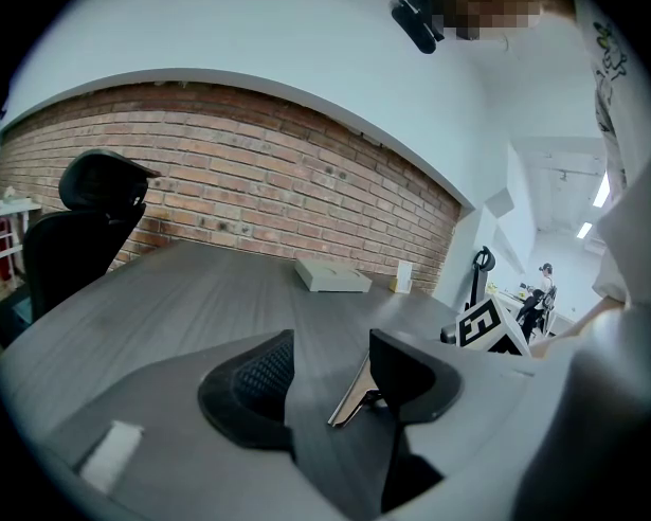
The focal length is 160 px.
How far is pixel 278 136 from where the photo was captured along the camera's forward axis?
0.55m

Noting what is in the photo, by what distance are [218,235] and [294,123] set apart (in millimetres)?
572

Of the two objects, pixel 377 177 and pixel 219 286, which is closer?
pixel 219 286

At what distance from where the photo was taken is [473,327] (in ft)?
0.45

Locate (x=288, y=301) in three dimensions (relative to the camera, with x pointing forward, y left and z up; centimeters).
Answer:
(38.8, 9.2, -10.1)

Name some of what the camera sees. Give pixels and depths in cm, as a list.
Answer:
- clip (351, 396): 18.1 cm
- brick wall (257, 169): 56.9 cm

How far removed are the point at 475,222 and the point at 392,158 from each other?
835mm

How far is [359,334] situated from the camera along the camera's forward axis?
1.091 feet

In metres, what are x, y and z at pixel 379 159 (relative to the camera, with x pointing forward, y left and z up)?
(0.706, -0.272, 0.516)

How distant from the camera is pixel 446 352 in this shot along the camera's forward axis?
0.05m

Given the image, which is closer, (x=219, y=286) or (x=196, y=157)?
(x=219, y=286)

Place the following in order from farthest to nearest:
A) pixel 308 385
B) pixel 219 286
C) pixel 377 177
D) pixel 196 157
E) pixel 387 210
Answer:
1. pixel 387 210
2. pixel 377 177
3. pixel 196 157
4. pixel 219 286
5. pixel 308 385

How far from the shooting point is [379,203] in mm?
781

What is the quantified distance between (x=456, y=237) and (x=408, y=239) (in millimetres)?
551

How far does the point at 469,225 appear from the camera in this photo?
95.4 cm

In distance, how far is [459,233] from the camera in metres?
1.02

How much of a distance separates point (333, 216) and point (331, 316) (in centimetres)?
49.1

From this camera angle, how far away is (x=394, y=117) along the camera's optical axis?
526mm
